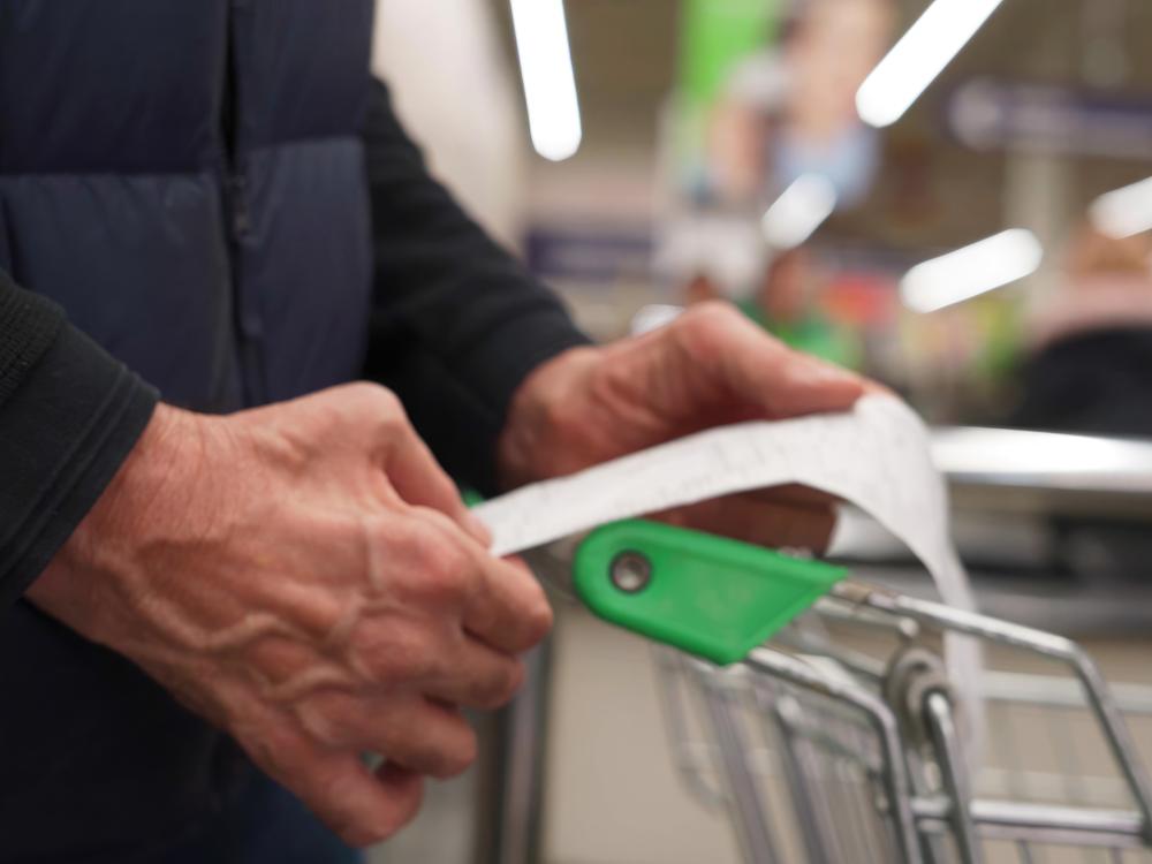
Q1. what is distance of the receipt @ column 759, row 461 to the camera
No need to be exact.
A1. About 686 millimetres.

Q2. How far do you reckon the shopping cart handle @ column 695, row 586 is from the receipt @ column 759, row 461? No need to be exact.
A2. approx 55 millimetres

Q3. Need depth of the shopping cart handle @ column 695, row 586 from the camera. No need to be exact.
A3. Approximately 678 millimetres.

